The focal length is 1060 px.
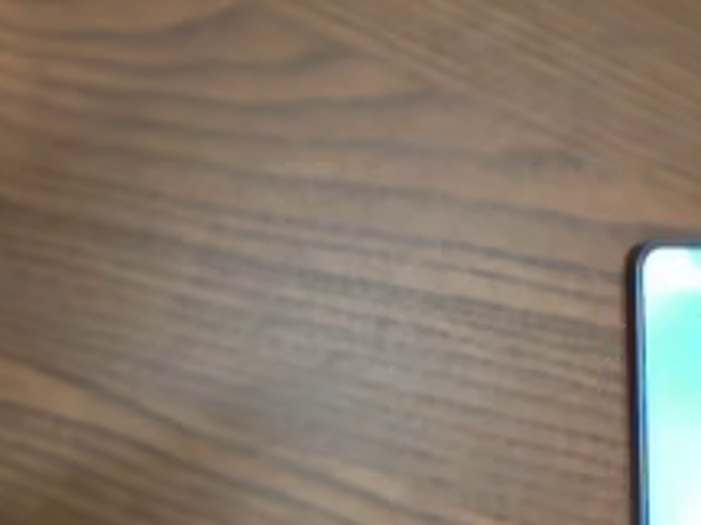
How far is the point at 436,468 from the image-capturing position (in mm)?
324

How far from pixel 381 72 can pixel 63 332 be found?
0.124 m

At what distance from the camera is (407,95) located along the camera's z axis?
33.4 cm

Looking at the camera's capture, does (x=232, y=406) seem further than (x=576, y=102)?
No

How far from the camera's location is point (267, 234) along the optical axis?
320 millimetres

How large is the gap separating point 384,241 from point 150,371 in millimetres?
81

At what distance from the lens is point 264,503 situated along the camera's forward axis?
1.022 feet

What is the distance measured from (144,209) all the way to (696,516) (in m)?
0.198

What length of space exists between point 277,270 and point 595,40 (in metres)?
0.131

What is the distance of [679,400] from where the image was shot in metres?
0.334

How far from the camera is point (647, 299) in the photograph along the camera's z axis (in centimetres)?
33.5

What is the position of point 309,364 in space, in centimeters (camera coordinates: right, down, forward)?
(-1.2, 3.1, 31.9)

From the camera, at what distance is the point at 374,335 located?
0.324 meters

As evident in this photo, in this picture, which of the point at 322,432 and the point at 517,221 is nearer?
the point at 322,432

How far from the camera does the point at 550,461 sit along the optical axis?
332mm

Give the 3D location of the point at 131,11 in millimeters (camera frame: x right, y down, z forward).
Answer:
(-64, -73, 318)

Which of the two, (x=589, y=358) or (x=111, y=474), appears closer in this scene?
(x=111, y=474)

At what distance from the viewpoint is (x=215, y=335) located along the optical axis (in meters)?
0.314

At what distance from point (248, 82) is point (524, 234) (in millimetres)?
98

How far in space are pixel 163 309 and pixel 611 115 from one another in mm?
158

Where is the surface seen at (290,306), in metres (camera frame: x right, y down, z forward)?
(-0.018, 0.014, 0.319)
